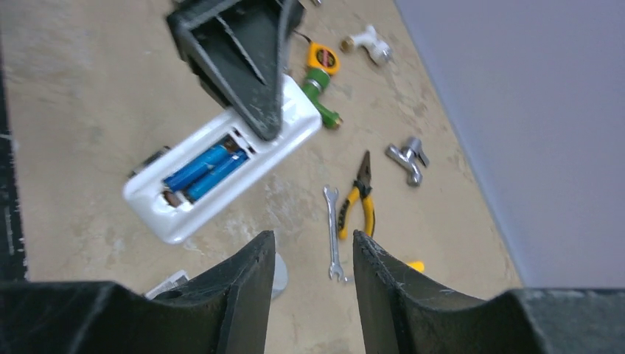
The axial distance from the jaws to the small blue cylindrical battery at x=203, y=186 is 0.05 meters.
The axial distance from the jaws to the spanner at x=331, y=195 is 0.23 meters.
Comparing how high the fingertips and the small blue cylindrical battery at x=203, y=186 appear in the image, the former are lower.
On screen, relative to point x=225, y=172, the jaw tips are lower.
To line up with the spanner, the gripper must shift right.
